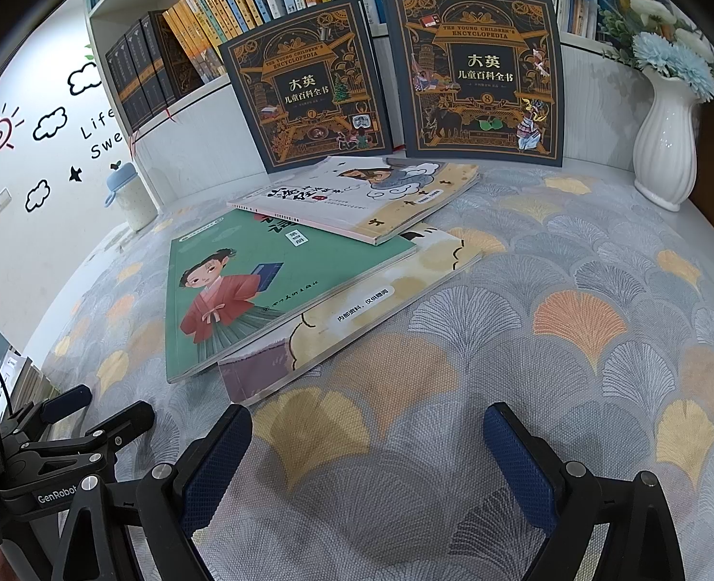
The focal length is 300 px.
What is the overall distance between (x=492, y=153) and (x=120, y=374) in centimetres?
43.6

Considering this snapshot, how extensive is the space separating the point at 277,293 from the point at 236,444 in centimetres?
9.5

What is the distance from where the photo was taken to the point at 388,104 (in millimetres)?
326

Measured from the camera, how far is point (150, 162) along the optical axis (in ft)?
1.51

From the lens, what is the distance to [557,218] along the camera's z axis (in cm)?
19.4

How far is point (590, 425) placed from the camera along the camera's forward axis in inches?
3.33

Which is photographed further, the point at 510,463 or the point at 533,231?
the point at 533,231

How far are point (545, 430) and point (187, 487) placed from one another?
0.13 metres

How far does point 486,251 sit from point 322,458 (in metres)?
0.15

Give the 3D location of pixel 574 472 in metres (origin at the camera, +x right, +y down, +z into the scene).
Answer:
(0.061, 0.048, 0.053)

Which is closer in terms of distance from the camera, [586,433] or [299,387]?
[586,433]

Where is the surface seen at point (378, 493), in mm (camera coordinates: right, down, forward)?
(8, 75, 91)

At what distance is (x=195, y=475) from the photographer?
0.06 m

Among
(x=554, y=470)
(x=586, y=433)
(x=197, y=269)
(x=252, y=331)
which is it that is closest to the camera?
(x=554, y=470)

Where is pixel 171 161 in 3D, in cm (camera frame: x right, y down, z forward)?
(-36.1, -26.4, 45.6)

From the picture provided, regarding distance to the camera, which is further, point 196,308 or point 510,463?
point 196,308

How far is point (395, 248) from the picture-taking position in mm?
181

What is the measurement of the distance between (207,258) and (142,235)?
1.070 feet

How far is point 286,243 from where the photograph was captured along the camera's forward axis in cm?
21.5

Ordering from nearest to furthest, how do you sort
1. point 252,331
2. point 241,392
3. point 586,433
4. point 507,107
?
point 586,433, point 241,392, point 252,331, point 507,107

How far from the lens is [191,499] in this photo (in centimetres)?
5.5

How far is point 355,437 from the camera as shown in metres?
0.11

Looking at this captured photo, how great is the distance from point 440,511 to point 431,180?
10.13 inches
